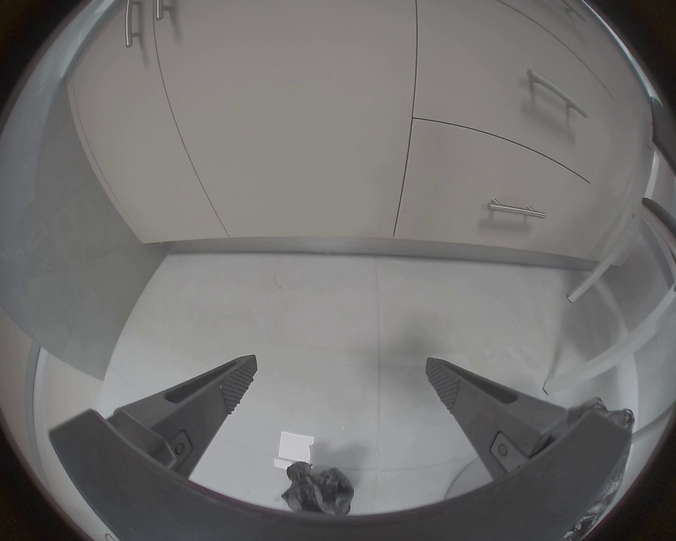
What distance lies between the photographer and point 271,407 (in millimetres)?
268

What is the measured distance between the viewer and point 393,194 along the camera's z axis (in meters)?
0.286

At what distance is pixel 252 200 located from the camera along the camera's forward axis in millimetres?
315

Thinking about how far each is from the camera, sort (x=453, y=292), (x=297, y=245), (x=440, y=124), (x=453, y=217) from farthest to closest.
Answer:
(x=297, y=245) > (x=453, y=292) > (x=453, y=217) > (x=440, y=124)

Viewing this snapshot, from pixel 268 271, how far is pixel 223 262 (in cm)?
16.9

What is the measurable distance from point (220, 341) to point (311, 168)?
1.309ft

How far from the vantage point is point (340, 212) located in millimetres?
325

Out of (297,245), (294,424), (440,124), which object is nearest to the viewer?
(440,124)

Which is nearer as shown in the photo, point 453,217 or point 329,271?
point 453,217

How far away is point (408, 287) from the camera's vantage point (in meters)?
0.415

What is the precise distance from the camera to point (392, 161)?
24.3 cm

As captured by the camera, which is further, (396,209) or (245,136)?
(396,209)

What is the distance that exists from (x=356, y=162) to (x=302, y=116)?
0.103 metres

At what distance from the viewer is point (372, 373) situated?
302 millimetres

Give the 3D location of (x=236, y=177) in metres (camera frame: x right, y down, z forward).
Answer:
(-0.180, -0.166, 0.277)

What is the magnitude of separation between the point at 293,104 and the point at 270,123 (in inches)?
1.69

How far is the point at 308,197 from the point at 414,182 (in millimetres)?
182

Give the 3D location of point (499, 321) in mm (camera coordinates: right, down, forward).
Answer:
(386, 121, 335)

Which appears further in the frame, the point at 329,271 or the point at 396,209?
the point at 329,271

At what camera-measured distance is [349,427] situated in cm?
24.5

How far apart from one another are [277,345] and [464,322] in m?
0.406

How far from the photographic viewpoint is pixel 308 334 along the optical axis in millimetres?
358

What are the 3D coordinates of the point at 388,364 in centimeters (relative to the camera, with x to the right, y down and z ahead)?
(9.4, 17.5, 31.0)
